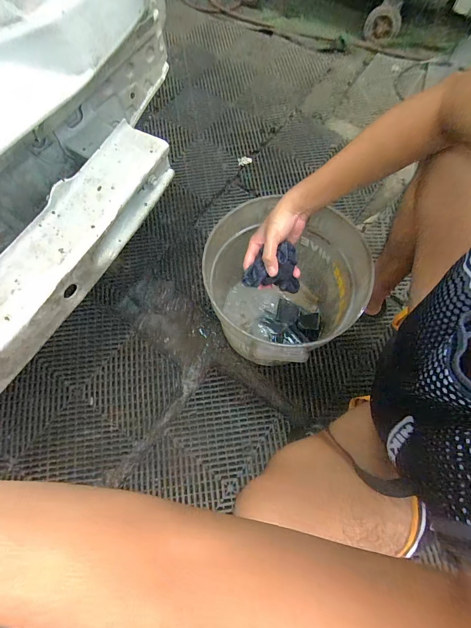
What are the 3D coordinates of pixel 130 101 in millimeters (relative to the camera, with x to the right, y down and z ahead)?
(-177, -359, 519)

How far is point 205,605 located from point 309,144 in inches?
46.49

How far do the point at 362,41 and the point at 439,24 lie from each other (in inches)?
10.30

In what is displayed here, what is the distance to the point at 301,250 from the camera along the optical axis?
0.745m

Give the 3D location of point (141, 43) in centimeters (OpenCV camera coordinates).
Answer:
(-14.2, -40.9, 46.5)

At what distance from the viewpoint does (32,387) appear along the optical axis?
0.751m

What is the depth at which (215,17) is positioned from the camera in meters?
1.298

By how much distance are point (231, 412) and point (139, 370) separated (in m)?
0.263

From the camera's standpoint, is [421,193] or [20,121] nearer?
[20,121]

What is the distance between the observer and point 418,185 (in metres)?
0.472

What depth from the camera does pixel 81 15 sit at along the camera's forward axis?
29.6cm

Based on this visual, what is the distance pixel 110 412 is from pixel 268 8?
64.49 inches

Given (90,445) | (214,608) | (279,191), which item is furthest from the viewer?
(279,191)

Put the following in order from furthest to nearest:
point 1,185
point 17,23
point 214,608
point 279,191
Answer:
point 279,191 → point 1,185 → point 17,23 → point 214,608

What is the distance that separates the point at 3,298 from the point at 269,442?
60.5 centimetres

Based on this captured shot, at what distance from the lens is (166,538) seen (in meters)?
0.215

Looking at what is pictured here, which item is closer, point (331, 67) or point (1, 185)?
point (1, 185)

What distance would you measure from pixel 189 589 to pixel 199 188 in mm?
989

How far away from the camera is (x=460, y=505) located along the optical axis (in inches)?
7.07

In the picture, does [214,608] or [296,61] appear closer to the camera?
[214,608]

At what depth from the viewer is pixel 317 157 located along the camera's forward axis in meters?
1.038

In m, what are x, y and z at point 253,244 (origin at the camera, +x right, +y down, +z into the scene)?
(0.031, -0.120, 0.530)

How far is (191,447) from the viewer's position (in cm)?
72.5
